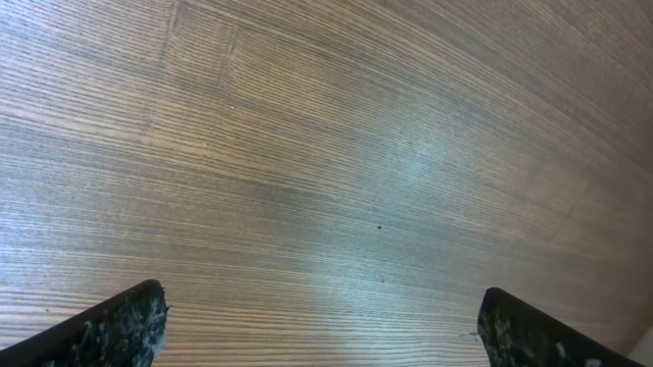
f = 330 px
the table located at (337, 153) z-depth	27.5 centimeters
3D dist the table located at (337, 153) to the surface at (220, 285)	15.2 centimeters
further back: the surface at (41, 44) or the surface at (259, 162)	the surface at (259, 162)
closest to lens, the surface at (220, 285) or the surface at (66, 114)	the surface at (66, 114)
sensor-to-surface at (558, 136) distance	35.8 centimeters
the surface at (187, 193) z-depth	24.5 centimeters
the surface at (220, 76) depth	22.3 centimeters
